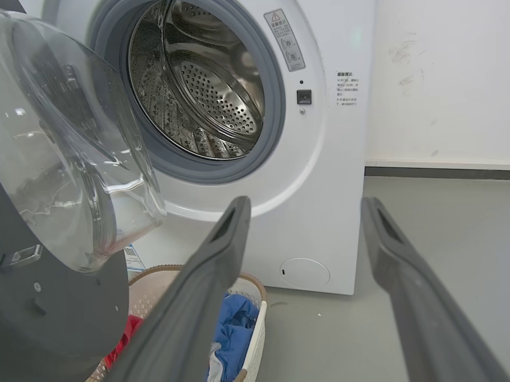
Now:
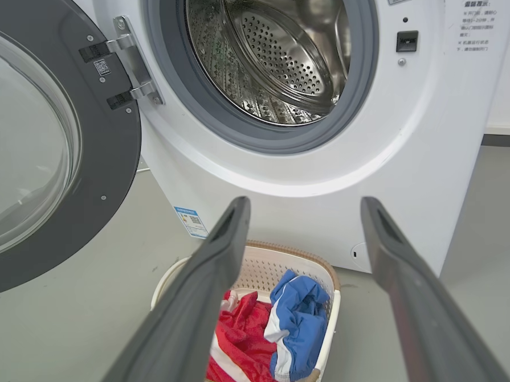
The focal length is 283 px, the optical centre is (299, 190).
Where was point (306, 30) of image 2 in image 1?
[238, 79]
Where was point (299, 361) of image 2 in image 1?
[230, 369]
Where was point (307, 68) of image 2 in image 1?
[241, 110]
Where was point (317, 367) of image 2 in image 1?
[244, 368]
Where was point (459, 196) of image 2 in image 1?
[357, 213]
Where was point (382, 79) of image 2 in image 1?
[290, 123]
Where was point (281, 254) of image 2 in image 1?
hidden
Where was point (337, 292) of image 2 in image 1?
[263, 302]
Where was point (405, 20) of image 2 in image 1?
[301, 82]
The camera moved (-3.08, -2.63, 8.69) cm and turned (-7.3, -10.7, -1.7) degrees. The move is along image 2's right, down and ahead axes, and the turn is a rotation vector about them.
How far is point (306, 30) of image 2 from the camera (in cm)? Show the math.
Same point in image 1: (238, 79)
Lens distortion: small
Without the rotation = (238, 79) rotated by (7.3, 10.7, 1.7) degrees = (294, 37)
Disparity in x = 294 − 306 = -12 px
Pixels from centre = 294 − 299 = -5 px
Depth = (focal length × move right − pixels from centre × move ahead) ÷ disparity = (283 × (-3.08) − (-5) × 8.69) ÷ (-12) = (-871.64 − (-43.45)) ÷ (-12) = -828.19 ÷ (-12) = 69.0 cm
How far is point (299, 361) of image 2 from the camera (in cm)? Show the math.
Same point in image 1: (230, 369)
Lens distortion: small
Without the rotation = (230, 369) rotated by (7.3, 10.7, 1.7) degrees = (283, 317)
Disparity in y = 317 − 361 = -44 px
Pixels from centre = 317 − 190 = 127 px
Depth = (focal length × move down − pixels from centre × move ahead) ÷ disparity = (283 × (-2.63) − 127 × 8.69) ÷ (-44) = (-744.29 − 1103.63) ÷ (-44) = -1847.92 ÷ (-44) = 42.0 cm
